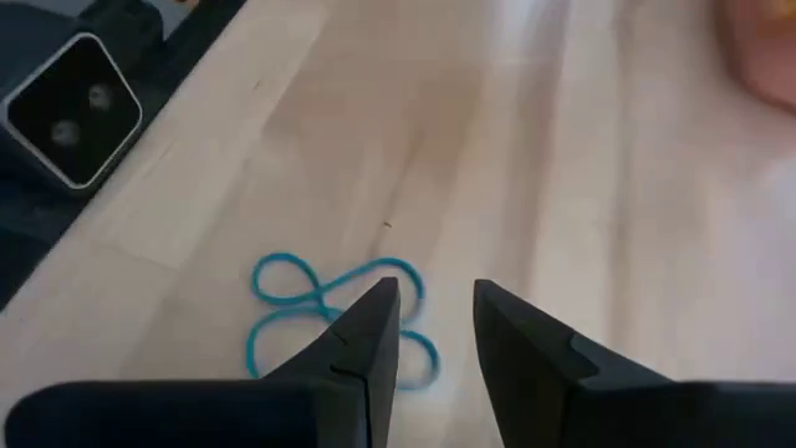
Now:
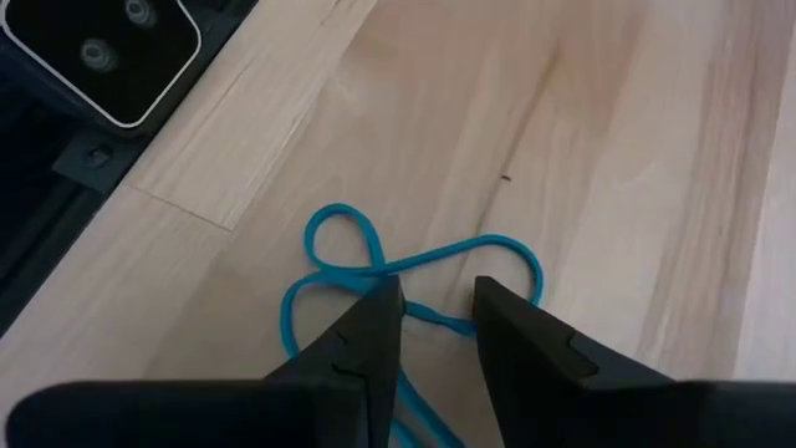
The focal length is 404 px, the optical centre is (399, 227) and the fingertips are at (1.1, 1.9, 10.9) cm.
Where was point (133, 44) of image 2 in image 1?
[92, 123]
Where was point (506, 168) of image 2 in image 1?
[388, 218]
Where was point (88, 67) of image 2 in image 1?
[57, 144]
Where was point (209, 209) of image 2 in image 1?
[155, 253]
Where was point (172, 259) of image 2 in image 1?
[125, 294]
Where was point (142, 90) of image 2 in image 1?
[91, 157]
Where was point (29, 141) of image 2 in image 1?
out of view
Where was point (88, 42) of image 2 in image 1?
[60, 123]
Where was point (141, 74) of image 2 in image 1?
[93, 145]
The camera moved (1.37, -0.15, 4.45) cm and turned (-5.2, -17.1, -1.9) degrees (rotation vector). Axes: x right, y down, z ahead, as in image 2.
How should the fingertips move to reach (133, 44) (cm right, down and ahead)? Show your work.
Match in image 1: (92, 123)
Lens distortion: small
Without the rotation = (92, 123) rotated by (5.2, 17.1, 1.9) degrees = (249, 95)
Shift in x = 249 - 133 = 116 px
Pixels from centre = 249 - 399 = -150 px
Depth = (focal length × move right - pixels from centre × move ahead) / shift = (404 × 1.37 - (-150) × 4.45) / 116 = (553.48 - (-667.5)) / 116 = 1220.98 / 116 = 10.5 cm
Right of the camera = (x - centre x) × depth / focal length = (133 - 399) × 10.5 / 404 = -6.9 cm
Down from the camera = (y - centre y) × depth / focal length = (44 - 227) × 10.5 / 404 = -4.8 cm
Offset = (right, down, depth) - fingertips = (-6.9, -4.8, 10.5) - (1.1, 1.9, 10.9) = (-8.0, -6.7, -0.4) cm
Between the fingers? no
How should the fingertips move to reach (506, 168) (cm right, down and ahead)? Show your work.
Match in image 1: (388, 218)
Lens distortion: small, but there's too little parallax to triangulate reliably
Depth by eye ≈ 11.2 cm
Right of the camera = (x - centre x) × depth / focal length = (506 - 399) × 11.2 / 404 = 3.0 cm
Down from the camera = (y - centre y) × depth / focal length = (168 - 227) × 11.2 / 404 = -1.6 cm
Offset = (right, down, depth) - fingertips = (3.0, -1.6, 11.2) - (1.1, 1.9, 10.9) = (1.9, -3.5, 0.3) cm
Between the fingers? no
